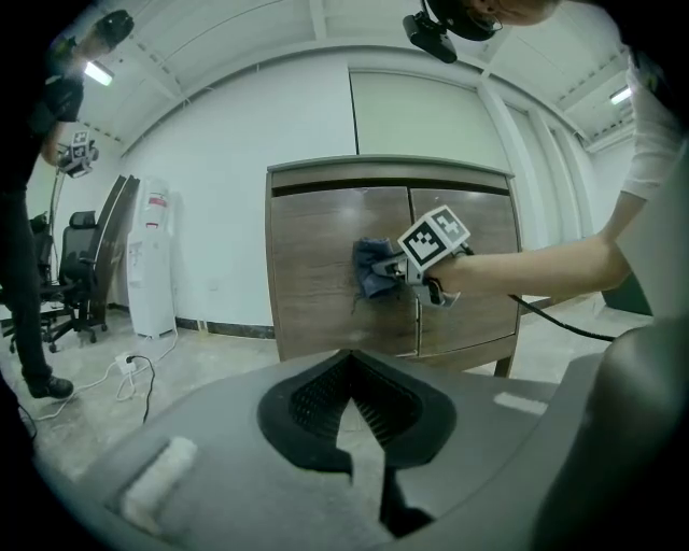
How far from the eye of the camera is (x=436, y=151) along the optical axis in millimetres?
1028

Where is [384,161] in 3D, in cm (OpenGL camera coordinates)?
(10.5, 29.5, -37.3)

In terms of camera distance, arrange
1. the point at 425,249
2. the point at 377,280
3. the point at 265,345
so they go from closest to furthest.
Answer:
the point at 425,249, the point at 377,280, the point at 265,345

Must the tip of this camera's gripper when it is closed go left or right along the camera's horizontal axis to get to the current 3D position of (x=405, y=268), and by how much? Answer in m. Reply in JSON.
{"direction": "right", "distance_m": 0.095}

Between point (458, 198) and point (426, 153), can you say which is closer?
point (458, 198)

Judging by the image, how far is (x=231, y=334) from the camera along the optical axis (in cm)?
96.7

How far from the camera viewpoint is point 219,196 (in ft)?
3.046

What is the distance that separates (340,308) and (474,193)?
49.6cm

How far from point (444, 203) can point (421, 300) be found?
10.90 inches

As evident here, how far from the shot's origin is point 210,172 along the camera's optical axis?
921mm

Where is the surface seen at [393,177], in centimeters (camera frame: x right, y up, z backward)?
(12.5, 25.0, -37.5)

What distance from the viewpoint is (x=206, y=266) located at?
954 millimetres

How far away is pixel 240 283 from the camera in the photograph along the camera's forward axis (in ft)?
3.121

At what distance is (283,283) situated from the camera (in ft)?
1.291

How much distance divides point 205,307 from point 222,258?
16.10 inches

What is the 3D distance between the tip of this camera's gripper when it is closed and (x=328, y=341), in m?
0.317

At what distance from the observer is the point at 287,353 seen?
40.2 cm

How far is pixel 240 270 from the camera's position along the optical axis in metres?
0.947

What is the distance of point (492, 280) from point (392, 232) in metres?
0.241

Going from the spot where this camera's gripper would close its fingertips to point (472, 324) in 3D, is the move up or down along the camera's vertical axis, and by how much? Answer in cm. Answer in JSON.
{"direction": "down", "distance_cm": 9.0}

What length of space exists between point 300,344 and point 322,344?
0.191 ft

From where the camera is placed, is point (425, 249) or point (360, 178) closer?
point (425, 249)

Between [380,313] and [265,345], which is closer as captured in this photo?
[380,313]

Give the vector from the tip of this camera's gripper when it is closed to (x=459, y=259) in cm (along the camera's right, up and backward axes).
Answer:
(17.1, 7.4, -11.4)

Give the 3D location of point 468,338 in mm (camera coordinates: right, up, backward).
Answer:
(348, -185, -373)

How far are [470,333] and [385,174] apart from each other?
49.2cm

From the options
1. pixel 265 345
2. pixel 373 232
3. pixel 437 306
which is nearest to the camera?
pixel 437 306
